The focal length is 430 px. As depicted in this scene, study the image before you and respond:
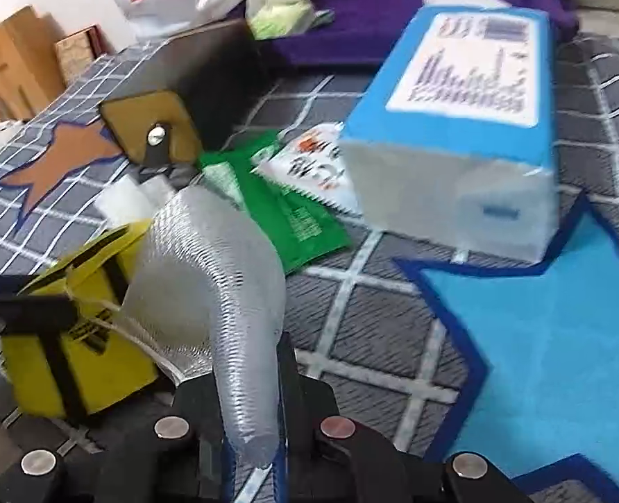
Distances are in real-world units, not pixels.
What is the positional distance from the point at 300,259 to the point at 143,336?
0.078 meters

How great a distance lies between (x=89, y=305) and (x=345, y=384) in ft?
0.374

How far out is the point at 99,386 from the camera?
165 mm

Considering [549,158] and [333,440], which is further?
[549,158]

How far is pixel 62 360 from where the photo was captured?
16.2 cm

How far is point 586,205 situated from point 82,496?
0.739 feet

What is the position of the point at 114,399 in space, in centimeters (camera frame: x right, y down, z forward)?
(-8.4, 6.7, 16.6)

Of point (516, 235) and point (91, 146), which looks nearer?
point (516, 235)

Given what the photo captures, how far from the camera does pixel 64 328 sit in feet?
0.533

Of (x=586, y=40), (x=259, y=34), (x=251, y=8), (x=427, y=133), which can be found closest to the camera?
(x=427, y=133)

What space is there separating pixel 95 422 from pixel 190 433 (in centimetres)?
12.6

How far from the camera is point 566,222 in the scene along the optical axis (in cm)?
17.8

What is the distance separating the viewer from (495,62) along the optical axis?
175 millimetres

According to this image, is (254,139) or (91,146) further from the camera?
(91,146)

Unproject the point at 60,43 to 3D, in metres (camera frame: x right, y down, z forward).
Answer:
(-0.587, -0.504, 0.811)

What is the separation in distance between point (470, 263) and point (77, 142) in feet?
1.229

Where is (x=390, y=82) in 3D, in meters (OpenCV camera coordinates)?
(0.039, -0.077, 0.185)

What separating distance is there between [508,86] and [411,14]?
0.272 m

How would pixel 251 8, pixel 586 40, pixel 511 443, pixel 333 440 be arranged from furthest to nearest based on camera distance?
1. pixel 251 8
2. pixel 586 40
3. pixel 511 443
4. pixel 333 440

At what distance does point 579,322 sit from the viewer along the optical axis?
14.3cm

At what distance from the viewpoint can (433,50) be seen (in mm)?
195

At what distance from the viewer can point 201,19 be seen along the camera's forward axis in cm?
50.0

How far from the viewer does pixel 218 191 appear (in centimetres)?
25.3
